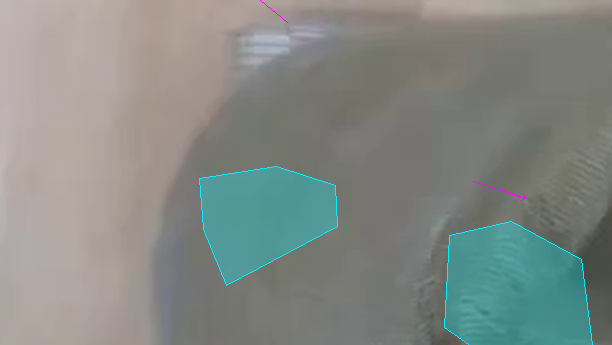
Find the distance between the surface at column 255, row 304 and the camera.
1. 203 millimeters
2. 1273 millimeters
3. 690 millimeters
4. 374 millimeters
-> 1. 203 millimeters
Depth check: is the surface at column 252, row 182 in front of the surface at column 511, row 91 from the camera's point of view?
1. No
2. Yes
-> 1. No
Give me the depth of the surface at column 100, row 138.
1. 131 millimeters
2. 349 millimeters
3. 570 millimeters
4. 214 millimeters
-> 4. 214 millimeters
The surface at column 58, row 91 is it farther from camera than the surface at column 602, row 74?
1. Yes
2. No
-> 1. Yes
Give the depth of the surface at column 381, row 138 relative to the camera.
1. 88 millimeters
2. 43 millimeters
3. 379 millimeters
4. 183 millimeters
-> 4. 183 millimeters
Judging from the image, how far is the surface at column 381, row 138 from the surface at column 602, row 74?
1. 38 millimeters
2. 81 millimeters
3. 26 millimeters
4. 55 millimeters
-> 4. 55 millimeters
